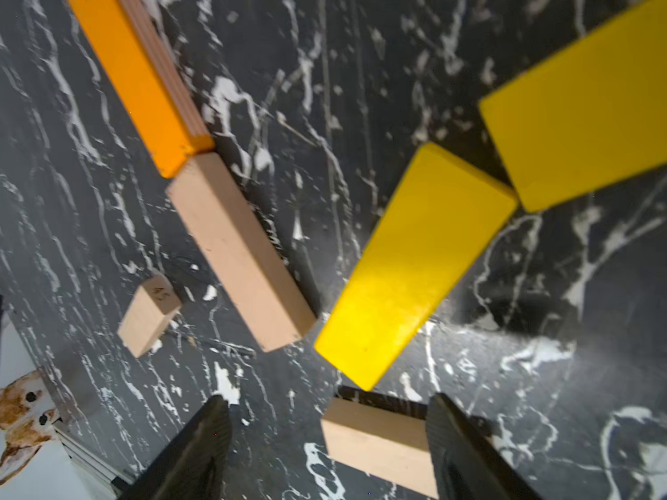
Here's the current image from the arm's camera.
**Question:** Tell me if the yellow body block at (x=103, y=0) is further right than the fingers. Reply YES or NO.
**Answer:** NO.

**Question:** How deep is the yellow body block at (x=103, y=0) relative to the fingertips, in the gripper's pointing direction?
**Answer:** 0.089 m.

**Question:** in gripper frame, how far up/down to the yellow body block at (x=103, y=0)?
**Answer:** Up by 0.115 m.

